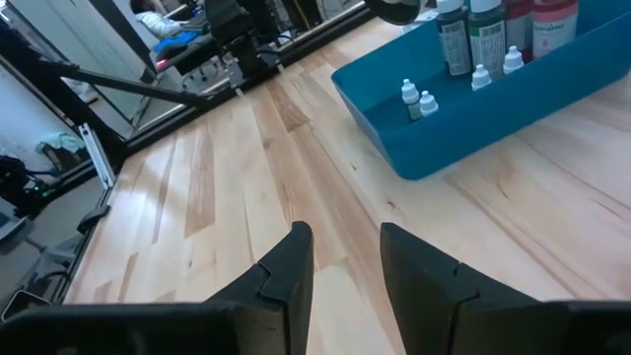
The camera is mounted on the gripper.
Q1. What's the distance to the white-capped dropper bottle at (x=408, y=90) from the camera position? Report lengths in cm.
A1. Looks like 34.8 cm.

Q2. Would the gripper have to move left or right to meet the white-capped dropper bottle at (x=408, y=90)?
A2. I'm going with right.

Q3. how far up or down should you move the gripper, in its own frame, to line up on the white-capped dropper bottle at (x=408, y=90)? Report lengths in cm.
A3. Move 2.4 cm up.

